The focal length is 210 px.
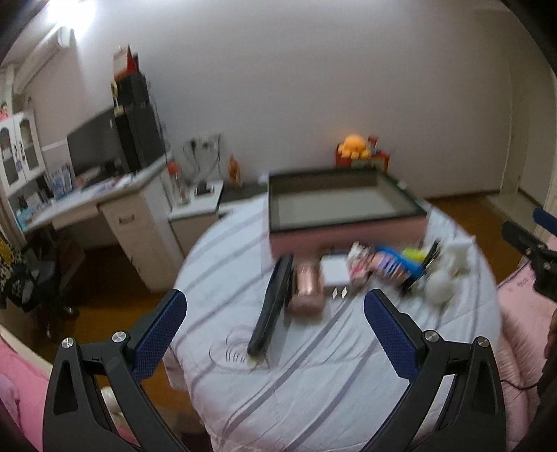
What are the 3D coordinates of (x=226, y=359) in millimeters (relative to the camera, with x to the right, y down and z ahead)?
(-52, 146, 203)

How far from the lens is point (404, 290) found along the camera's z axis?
0.804 ft

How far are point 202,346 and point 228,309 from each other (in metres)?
0.063

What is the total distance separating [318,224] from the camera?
0.308 meters

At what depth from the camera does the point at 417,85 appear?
1.089m

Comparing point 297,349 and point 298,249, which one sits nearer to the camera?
point 297,349

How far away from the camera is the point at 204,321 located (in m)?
0.249

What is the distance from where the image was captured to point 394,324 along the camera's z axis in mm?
75

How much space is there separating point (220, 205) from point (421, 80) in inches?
70.30

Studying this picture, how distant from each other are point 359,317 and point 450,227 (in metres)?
0.301

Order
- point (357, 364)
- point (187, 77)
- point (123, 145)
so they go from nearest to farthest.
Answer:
1. point (357, 364)
2. point (123, 145)
3. point (187, 77)

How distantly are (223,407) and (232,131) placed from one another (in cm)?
137.5

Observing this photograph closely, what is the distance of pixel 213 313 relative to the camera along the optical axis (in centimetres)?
25.9

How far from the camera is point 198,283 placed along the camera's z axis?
0.307 m

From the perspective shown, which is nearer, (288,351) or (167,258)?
(288,351)

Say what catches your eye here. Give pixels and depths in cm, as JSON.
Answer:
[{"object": "white charger block", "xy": [335, 273], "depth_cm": 27.2}, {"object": "pink box", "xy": [345, 236], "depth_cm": 31.8}, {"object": "long black case", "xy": [272, 306], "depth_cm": 22.9}, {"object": "copper-coloured cylinder", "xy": [308, 285], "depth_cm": 23.9}, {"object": "round table", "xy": [313, 389], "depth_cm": 16.4}]

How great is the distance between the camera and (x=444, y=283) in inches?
8.01

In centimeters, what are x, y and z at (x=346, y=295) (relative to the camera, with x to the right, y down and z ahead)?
(9.6, 8.7, 26.0)
